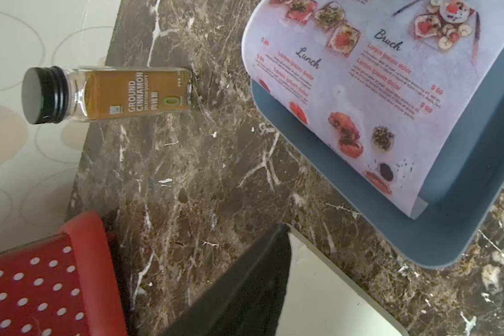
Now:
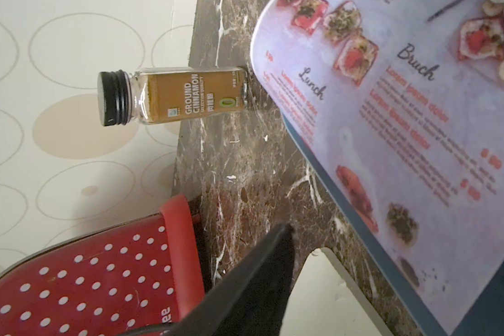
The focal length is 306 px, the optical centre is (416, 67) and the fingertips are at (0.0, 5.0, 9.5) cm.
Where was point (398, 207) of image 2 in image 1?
[380, 128]
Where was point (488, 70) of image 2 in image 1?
[432, 43]
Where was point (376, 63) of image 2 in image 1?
[359, 42]
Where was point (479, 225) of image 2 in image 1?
[432, 125]
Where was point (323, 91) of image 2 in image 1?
[319, 63]
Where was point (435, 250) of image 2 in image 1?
[406, 147]
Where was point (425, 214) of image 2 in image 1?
[399, 127]
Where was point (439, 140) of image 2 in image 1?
[406, 83]
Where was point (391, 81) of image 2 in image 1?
[371, 52]
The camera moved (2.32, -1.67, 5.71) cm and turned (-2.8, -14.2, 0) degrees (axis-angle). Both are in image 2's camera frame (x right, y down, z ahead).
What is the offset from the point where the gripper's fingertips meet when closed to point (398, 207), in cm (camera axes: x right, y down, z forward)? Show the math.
In image 1: (380, 128)
Lens distortion: small
Corrected for the turn = (380, 128) rotated by (2.8, 14.2, 0) degrees = (456, 113)
Parallax in y = 113 - 207 = -94 px
Pixels from centre = 113 - 67 = 46 px
Depth = (focal length * move down - pixels from centre * move ahead) / parallax = (306 * (-1.67) - 46 * 5.71) / (-94) = (-511.02 - 262.66) / (-94) = -773.68 / (-94) = 8.2 cm
Right of the camera ~ -0.5 cm
Down from the camera ~ 3.5 cm
From the fingertips = (right, down, depth) - fingertips = (-0.5, 3.5, 8.2) - (0.0, 5.0, 9.5) = (-0.5, -1.5, -1.3) cm
Would closing now pinch that exact spot? no
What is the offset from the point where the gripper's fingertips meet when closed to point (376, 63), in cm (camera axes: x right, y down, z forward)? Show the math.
In image 1: (359, 42)
Lens distortion: small
Corrected for the turn = (359, 42) rotated by (2.8, 14.2, 0) degrees = (435, 27)
Parallax in x = 435 - 376 = 59 px
Pixels from centre = 435 - 416 = 19 px
Depth = (focal length * move right - pixels from centre * move ahead) / parallax = (306 * 2.32 - 19 * 5.71) / 59 = (709.92 - 108.49) / 59 = 601.43 / 59 = 10.2 cm
Right of the camera = (x - centre x) * depth / focal length = (376 - 416) * 10.2 / 306 = -1.3 cm
Down from the camera = (y - centre y) * depth / focal length = (63 - 67) * 10.2 / 306 = -0.1 cm
From the fingertips = (right, down, depth) - fingertips = (-1.3, -0.1, 10.2) - (0.0, 5.0, 9.5) = (-1.3, -5.1, 0.7) cm
Would closing now pinch that exact spot? no
